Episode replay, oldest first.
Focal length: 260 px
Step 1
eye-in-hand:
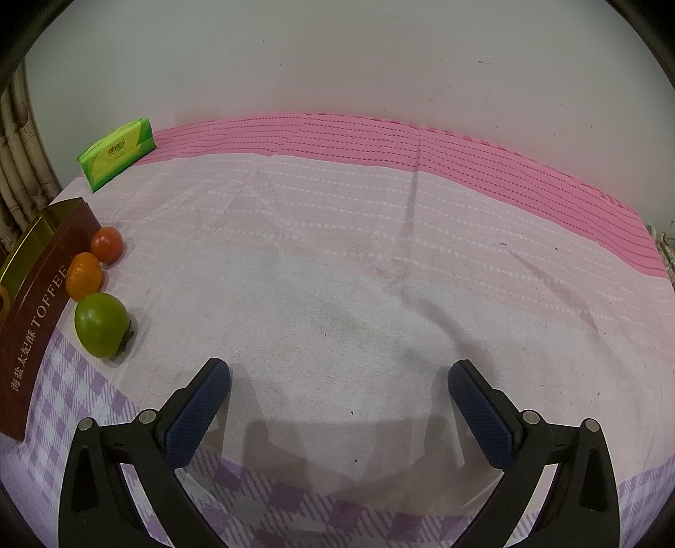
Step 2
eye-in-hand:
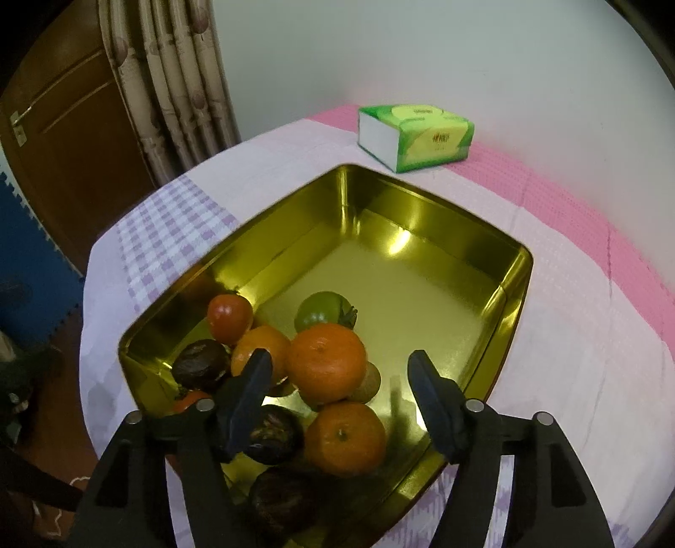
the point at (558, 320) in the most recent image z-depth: 16.2 centimetres
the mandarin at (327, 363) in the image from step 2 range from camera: 10.9 centimetres
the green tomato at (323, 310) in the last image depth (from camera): 14.5 centimetres
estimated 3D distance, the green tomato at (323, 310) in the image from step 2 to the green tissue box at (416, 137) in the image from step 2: 23.3 centimetres
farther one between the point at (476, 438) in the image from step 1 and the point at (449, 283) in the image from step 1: the point at (449, 283) in the image from step 1
